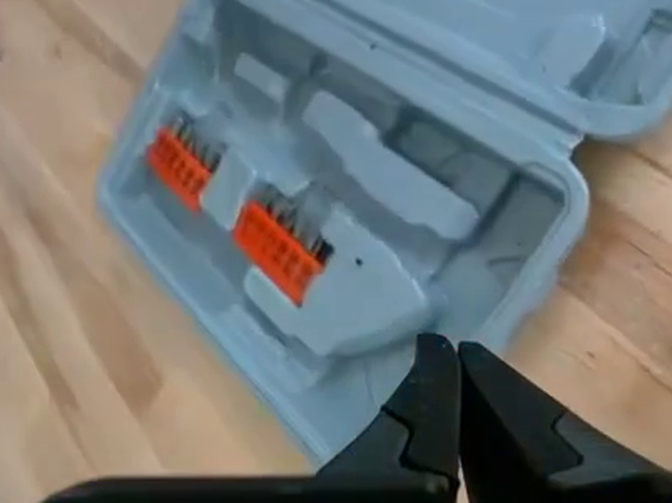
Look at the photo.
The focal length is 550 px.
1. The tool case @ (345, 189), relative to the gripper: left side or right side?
left
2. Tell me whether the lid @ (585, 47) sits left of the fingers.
No.
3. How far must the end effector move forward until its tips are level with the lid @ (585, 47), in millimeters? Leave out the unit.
77
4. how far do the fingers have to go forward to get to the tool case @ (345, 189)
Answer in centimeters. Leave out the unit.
10.0
